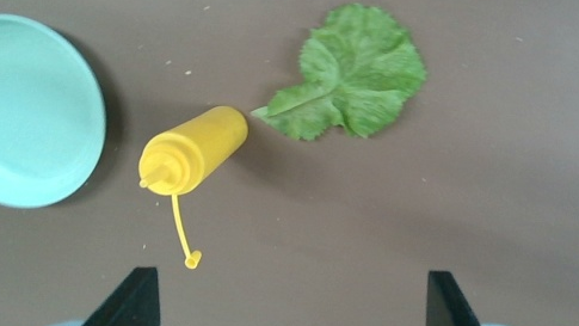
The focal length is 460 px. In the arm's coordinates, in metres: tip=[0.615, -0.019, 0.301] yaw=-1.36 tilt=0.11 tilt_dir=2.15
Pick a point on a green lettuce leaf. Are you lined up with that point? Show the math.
Green lettuce leaf: pixel (363, 68)
Going straight down, the gripper lands at: (345, 128)
Gap right in the image ≈ 0.018 m
Gap up in the image ≈ 0.056 m
Image right, in the arm's axes = (cos(yaw), sin(yaw)) = (cos(-1.36), sin(-1.36)) = (0.209, -0.978)
Image up, in the arm's axes = (-sin(yaw), cos(yaw)) = (0.978, 0.209)
Move = gap right * image right + gap up * image up = 0.018 * (0.209, -0.978) + 0.056 * (0.978, 0.209) = (0.059, -0.006) m
New position = tip + move = (0.615, -0.019) + (0.059, -0.006) = (0.674, -0.025) m
Length of the move = sqrt(0.059^2 + (-0.006)^2) = 0.059 m
Lined up (within 0.02 m)? 0.059 >= 0.02, so no
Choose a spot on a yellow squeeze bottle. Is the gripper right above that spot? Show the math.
Yellow squeeze bottle: pixel (177, 159)
Going straight down, the gripper lands at: (345, 128)
Gap right in the image ≈ -0.110 m
Gap up in the image ≈ 0.003 m
Image right, in the arm's axes = (cos(yaw), sin(yaw)) = (cos(-1.36), sin(-1.36)) = (0.209, -0.978)
Image up, in the arm's axes = (-sin(yaw), cos(yaw)) = (0.978, 0.209)
Move = gap right * image right + gap up * image up = -0.110 * (0.209, -0.978) + 0.003 * (0.978, 0.209) = (-0.020, 0.108) m
New position = tip + move = (0.615, -0.019) + (-0.020, 0.108) = (0.595, 0.089) m
Length of the move = sqrt((-0.020)^2 + 0.108^2) = 0.110 m
Lined up (within 0.02 m)? 0.110 >= 0.02, so no
